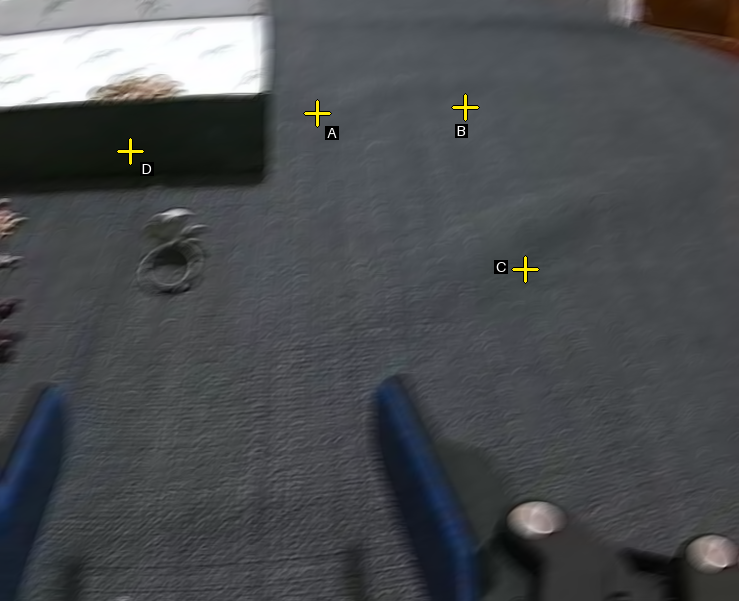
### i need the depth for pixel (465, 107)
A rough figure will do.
322 millimeters

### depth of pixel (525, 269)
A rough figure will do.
228 millimeters

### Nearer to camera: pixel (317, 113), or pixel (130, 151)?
pixel (130, 151)

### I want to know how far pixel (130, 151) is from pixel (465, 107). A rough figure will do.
173 millimeters

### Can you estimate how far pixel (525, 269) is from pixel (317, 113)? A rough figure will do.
138 millimeters

